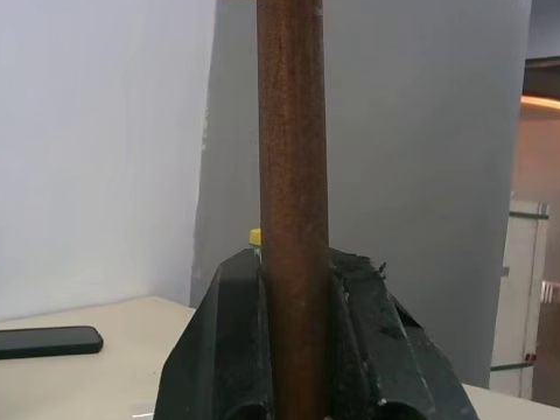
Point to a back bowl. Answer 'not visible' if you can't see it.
not visible
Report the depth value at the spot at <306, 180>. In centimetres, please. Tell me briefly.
I'd say 7.7 cm.
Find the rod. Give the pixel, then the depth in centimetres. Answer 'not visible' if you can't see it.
<294, 208>, 7.6 cm
